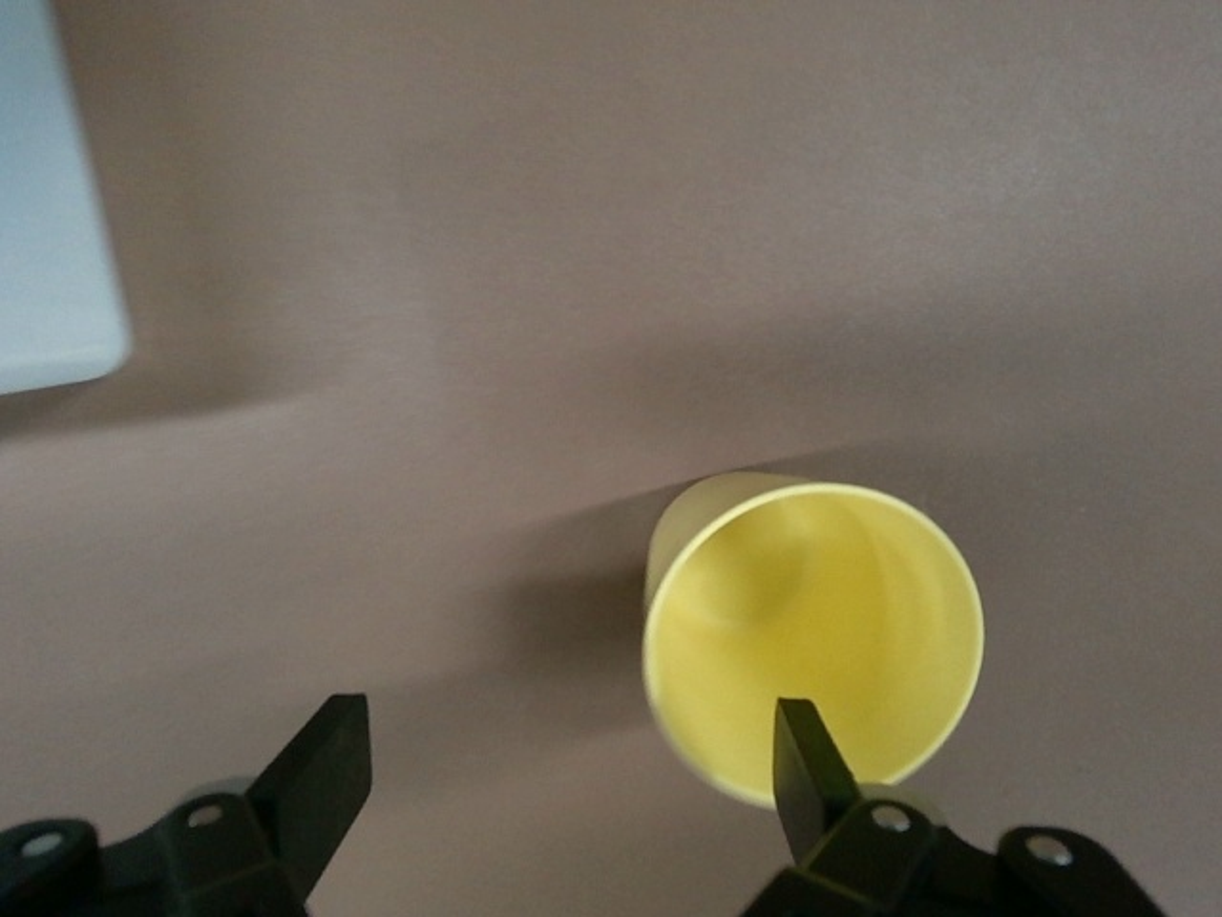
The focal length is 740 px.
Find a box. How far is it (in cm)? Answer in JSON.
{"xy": [48, 232], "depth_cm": 21.7}
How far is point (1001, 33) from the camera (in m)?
0.225
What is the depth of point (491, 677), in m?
0.244
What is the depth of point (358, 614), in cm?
23.8
